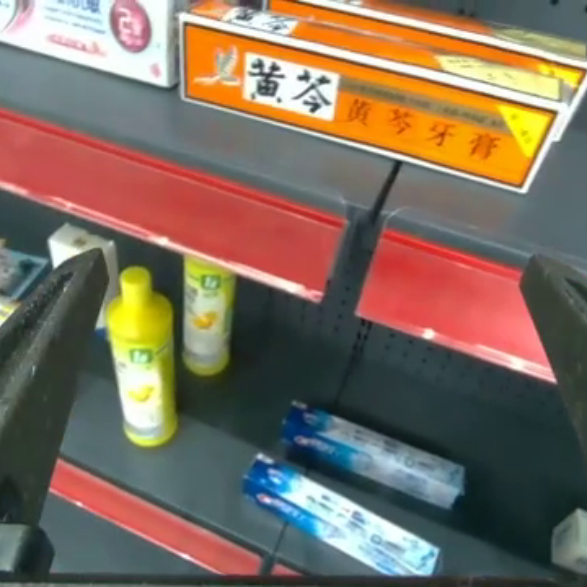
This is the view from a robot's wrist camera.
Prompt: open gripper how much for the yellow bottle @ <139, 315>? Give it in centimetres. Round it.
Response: Approx. 5 cm

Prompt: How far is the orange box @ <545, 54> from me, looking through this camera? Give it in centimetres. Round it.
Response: Approx. 29 cm

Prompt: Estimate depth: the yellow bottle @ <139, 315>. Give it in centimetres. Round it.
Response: Approx. 47 cm

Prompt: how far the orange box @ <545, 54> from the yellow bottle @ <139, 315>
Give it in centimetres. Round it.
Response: Approx. 35 cm

